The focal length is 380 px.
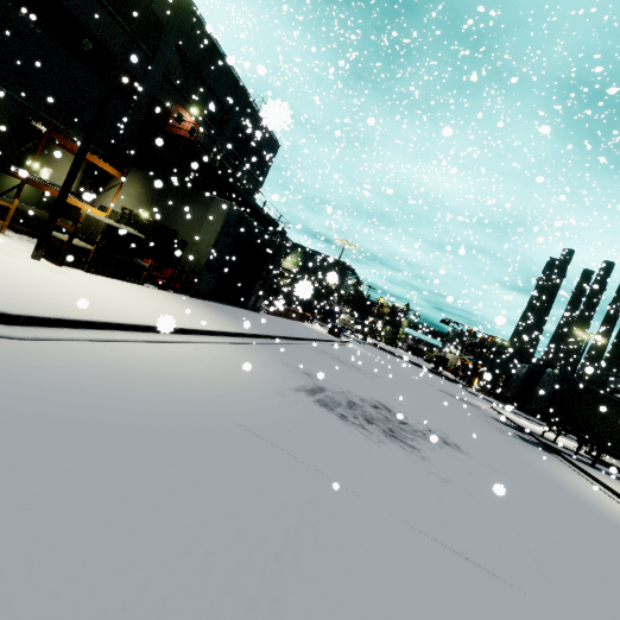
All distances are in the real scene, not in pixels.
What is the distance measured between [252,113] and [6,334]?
1174 inches

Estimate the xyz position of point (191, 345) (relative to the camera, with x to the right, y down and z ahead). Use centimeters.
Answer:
(-313, 90, 987)

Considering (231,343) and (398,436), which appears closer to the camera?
(398,436)

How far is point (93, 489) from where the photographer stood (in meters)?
3.23

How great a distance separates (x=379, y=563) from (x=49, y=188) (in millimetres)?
18474

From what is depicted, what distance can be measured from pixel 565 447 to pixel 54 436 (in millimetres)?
33690

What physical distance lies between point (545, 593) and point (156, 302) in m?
11.4

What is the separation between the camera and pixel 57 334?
240 inches

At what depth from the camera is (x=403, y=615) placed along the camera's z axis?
3542mm

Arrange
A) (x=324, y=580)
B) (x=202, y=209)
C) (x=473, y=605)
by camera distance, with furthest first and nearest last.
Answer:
(x=202, y=209) > (x=473, y=605) > (x=324, y=580)

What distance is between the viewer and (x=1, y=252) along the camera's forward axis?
9277mm

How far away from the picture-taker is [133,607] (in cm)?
242

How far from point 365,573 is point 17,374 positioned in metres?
4.52

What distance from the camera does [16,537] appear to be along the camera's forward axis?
2.48 m

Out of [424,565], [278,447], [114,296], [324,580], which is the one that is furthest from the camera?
[114,296]

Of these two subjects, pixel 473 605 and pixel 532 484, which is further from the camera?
pixel 532 484

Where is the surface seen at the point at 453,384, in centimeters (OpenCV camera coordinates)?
(2086, 1080, 5762)

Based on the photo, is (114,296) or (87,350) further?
(114,296)

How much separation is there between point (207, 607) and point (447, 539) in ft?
13.1

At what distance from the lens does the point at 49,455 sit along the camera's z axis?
3.38 meters

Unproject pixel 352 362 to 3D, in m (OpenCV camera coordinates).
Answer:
(2.51, 3.20, 23.67)

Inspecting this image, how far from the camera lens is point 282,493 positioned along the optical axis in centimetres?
463

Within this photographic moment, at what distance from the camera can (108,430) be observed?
4207mm
